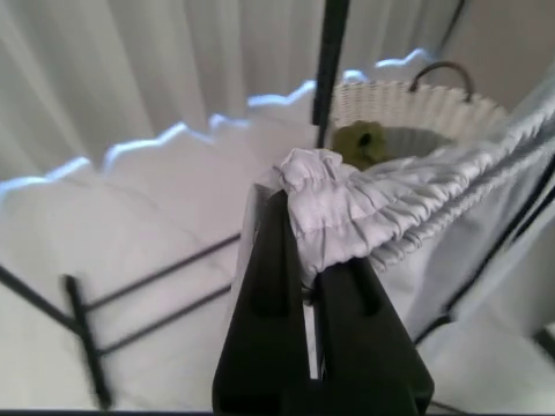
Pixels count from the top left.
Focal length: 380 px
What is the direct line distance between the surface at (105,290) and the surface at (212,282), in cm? 31.6
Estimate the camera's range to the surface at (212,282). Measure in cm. 111.3
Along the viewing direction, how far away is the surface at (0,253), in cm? 114.8
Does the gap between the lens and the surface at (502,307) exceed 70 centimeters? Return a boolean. true
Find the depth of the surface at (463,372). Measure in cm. 98.9
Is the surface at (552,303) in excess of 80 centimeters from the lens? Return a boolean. true
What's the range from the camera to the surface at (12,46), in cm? 98.8
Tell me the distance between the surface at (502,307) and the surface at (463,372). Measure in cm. 24.0
